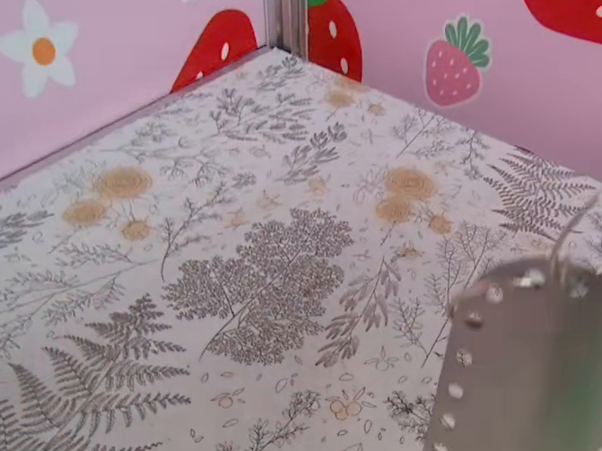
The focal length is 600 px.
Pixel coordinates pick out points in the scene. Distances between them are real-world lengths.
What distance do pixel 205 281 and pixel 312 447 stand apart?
0.146m

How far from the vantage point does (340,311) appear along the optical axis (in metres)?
0.408

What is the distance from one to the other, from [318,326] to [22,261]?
194mm

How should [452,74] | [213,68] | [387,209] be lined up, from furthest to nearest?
[213,68] → [452,74] → [387,209]

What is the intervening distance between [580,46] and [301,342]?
1.267 ft

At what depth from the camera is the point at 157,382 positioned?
36.7 cm

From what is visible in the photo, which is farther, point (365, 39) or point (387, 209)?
point (365, 39)

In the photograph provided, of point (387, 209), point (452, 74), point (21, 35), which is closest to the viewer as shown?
point (387, 209)

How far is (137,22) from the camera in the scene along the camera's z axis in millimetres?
613

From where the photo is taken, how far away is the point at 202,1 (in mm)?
665

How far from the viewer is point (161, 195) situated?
1.654ft

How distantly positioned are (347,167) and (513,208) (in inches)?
5.73

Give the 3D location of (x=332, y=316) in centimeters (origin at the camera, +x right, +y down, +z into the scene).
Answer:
(2.2, 5.8, 40.5)

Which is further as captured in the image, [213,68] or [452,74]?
[213,68]

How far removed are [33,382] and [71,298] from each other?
0.064 meters

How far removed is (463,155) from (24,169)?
0.355m

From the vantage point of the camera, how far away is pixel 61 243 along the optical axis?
462mm

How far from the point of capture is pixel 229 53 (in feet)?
2.352

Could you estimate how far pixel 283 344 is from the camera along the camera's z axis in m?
0.387

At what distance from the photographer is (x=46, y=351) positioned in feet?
1.275

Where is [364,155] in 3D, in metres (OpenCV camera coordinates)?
(0.060, -0.055, 0.555)

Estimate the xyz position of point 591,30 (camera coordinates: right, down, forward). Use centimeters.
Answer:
(26.8, -16.8, 54.7)
